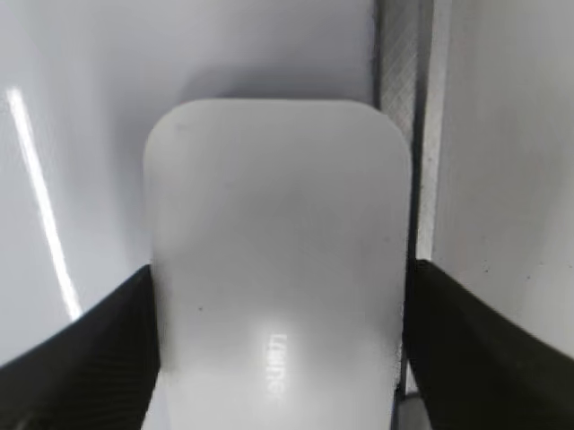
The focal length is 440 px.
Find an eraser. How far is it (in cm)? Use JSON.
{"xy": [278, 224], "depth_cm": 10.1}
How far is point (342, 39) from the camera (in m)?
0.113
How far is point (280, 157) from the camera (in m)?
0.096
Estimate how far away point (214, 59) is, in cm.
11.6
